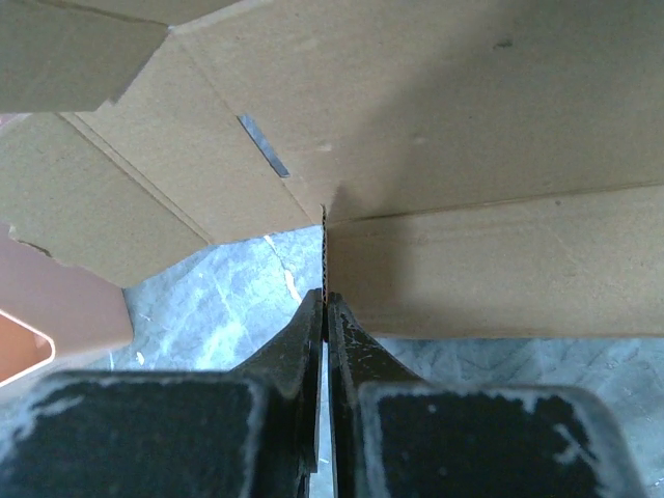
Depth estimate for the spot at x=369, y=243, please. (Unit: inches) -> 6.3in.
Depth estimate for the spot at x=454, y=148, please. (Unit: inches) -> 4.9in.
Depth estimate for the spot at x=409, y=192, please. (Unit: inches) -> 5.7in.
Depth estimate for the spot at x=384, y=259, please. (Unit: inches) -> 6.3in.
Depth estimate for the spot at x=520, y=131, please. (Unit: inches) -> 4.5in.
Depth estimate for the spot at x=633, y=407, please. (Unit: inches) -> 5.0in.
